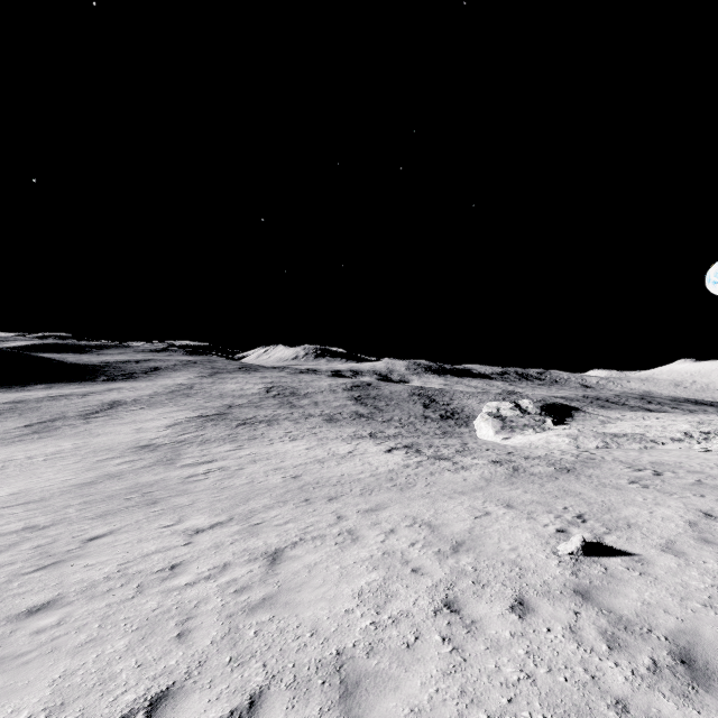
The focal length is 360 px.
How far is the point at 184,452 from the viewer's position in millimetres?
28891

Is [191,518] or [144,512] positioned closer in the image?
[191,518]

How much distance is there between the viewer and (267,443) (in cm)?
3266

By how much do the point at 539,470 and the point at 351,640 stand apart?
15053mm

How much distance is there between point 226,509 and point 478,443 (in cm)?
2806

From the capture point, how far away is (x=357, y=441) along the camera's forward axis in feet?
112

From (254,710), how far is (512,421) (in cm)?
4493

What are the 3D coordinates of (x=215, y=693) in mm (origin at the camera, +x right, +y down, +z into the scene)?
(-1679, 3932, 4215)

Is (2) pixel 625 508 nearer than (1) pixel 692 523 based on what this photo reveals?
No

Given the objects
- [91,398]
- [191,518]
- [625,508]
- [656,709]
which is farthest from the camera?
[91,398]

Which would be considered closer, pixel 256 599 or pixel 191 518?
pixel 256 599

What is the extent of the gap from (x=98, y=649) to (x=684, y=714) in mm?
7191

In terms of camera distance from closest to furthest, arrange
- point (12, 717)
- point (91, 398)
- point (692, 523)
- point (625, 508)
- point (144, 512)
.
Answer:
point (12, 717) < point (692, 523) < point (625, 508) < point (144, 512) < point (91, 398)

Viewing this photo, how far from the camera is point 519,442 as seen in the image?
34.2m

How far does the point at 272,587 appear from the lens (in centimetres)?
672

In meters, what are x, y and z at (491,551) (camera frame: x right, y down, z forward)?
(2.88, 4.17, 7.78)

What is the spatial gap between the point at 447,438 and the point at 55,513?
35155 mm

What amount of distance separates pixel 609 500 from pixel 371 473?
9.78 m

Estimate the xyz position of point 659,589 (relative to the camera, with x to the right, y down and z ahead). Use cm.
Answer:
(488, 375, 584)

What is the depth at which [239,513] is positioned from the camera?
11727 mm

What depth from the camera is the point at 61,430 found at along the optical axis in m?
44.1

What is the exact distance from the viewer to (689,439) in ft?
99.5

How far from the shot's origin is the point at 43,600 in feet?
21.9
